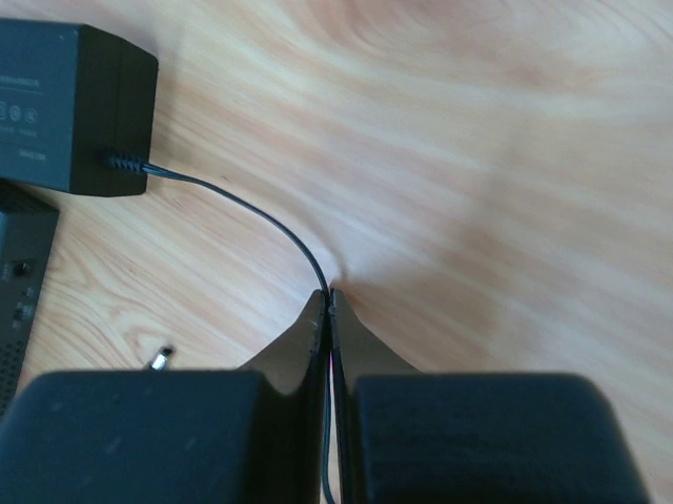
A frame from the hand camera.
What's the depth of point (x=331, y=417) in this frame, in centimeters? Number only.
15.5

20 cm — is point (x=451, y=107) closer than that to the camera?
yes

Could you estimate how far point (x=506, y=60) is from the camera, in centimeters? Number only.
12.5

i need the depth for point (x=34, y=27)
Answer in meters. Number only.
0.135

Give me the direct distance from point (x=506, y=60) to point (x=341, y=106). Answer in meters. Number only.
0.055

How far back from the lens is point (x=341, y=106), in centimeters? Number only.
14.4

